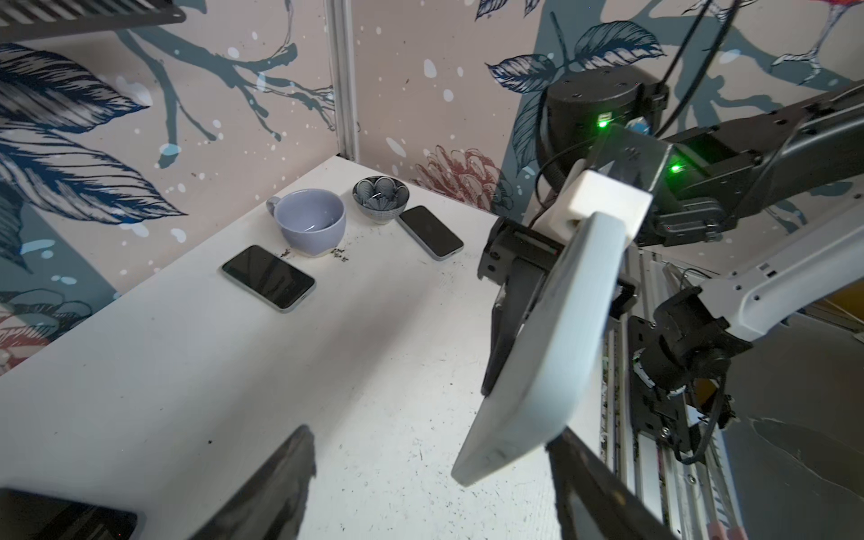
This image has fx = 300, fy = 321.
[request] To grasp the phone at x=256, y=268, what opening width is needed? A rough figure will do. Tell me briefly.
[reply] The phone at x=256, y=268 measures 71 mm across.
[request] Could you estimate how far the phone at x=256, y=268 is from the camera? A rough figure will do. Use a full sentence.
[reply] The camera is separated from the phone at x=256, y=268 by 509 mm.
